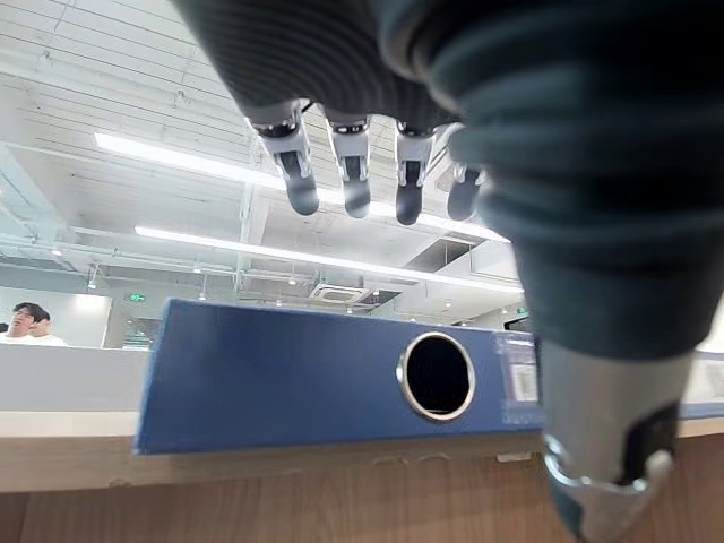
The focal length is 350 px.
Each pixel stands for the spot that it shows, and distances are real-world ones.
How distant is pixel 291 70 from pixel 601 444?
99 millimetres

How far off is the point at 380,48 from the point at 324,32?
0.011 meters

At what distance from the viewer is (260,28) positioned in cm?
6.5

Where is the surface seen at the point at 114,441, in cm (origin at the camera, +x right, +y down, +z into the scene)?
(-6.6, 3.9, 9.3)

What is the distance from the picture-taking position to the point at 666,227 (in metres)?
0.051

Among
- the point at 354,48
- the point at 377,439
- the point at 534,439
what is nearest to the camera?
the point at 354,48

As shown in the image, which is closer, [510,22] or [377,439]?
[510,22]

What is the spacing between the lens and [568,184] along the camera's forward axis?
0.053m

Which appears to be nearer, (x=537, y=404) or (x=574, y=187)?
(x=574, y=187)

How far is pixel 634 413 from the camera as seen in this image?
6.6 centimetres

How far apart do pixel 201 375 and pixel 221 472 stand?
0.109 feet

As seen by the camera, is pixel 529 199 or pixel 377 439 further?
pixel 377 439

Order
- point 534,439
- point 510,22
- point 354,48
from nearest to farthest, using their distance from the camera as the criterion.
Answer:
point 510,22 < point 354,48 < point 534,439

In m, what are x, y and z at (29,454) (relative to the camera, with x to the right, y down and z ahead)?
(-0.080, 0.038, 0.083)

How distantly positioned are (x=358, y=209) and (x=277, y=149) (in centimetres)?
9.5

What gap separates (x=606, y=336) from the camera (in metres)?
0.061

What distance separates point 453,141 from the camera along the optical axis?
0.219 feet

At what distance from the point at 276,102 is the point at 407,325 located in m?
0.071

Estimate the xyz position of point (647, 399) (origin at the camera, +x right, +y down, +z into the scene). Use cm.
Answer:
(5.0, 1.9, 6.4)

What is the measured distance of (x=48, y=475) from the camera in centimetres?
8.3

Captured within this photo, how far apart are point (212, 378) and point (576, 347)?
7.7 cm

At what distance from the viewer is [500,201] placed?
2.42 inches

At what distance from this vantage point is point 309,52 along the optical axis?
69 millimetres
